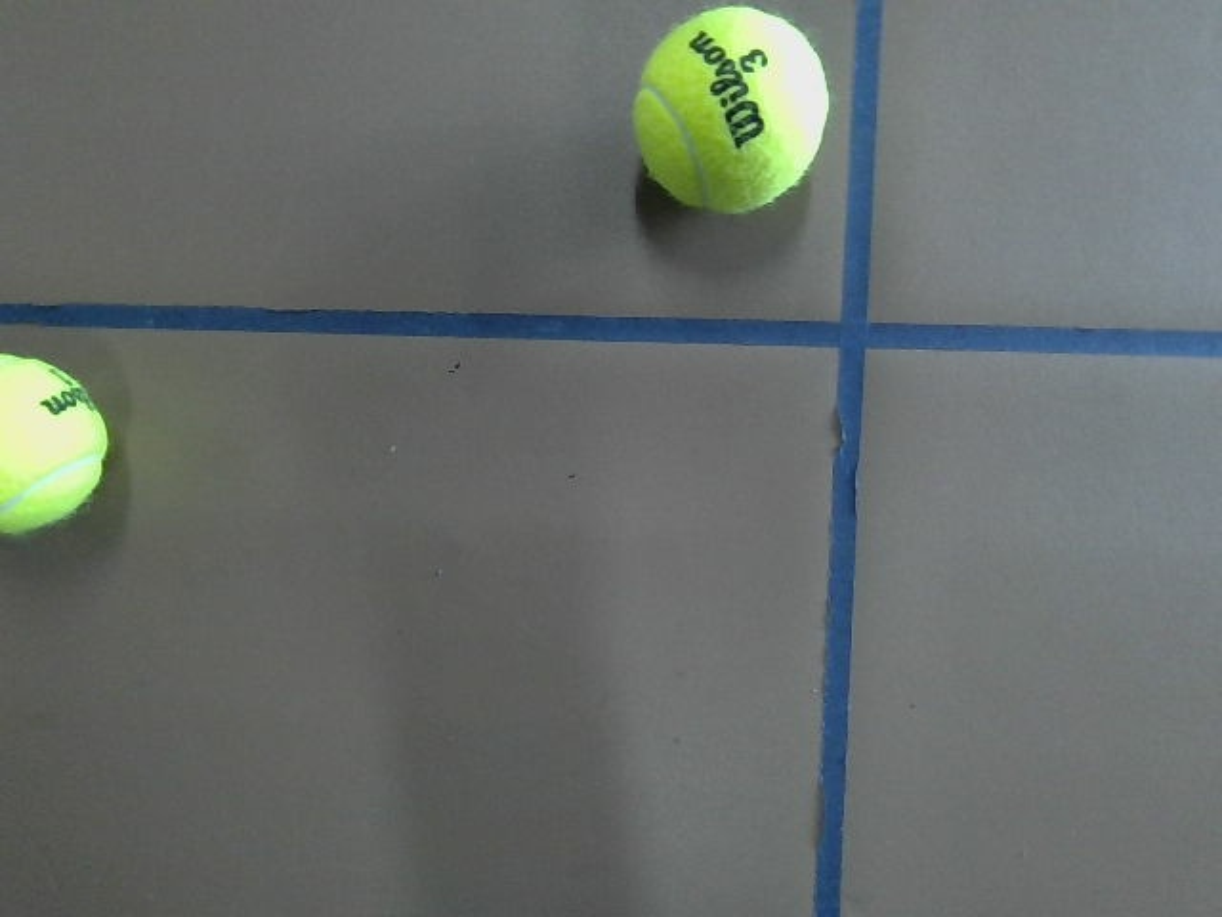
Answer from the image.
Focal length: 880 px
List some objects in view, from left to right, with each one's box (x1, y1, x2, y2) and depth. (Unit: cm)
yellow tennis ball: [0, 355, 109, 535]; 32.4 cm
yellow tennis ball: [634, 6, 829, 214]; 28.8 cm

